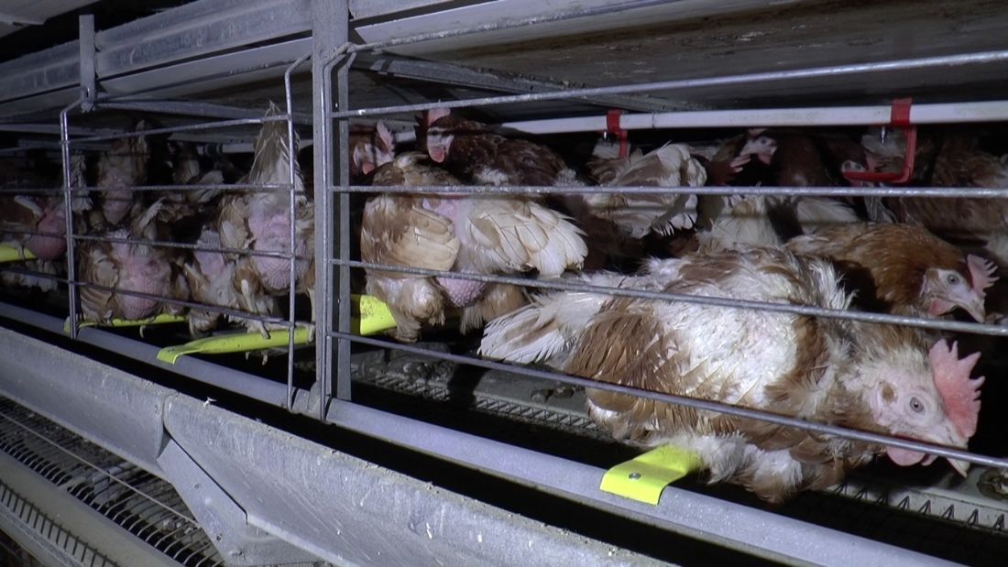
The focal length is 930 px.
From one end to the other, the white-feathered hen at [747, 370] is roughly 37.4 centimeters.
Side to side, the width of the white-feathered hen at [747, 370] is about 17.8 centimeters.
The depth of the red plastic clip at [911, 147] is 99.1 centimeters.
